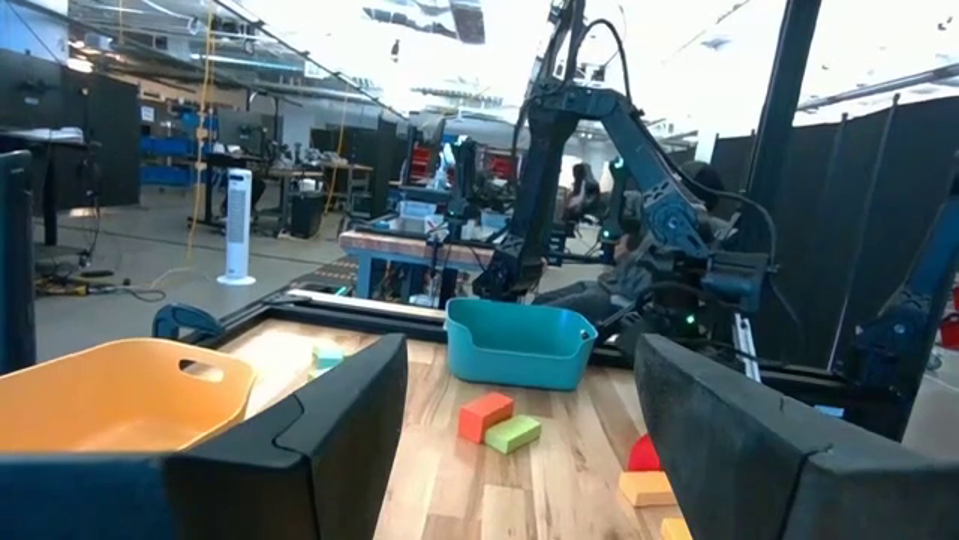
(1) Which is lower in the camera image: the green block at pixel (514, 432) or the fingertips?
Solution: the green block at pixel (514, 432)
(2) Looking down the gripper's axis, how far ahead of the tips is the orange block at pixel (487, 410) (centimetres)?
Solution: 33.4 cm
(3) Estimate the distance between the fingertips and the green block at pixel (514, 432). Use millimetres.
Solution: 416 mm
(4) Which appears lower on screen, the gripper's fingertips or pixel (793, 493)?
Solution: pixel (793, 493)
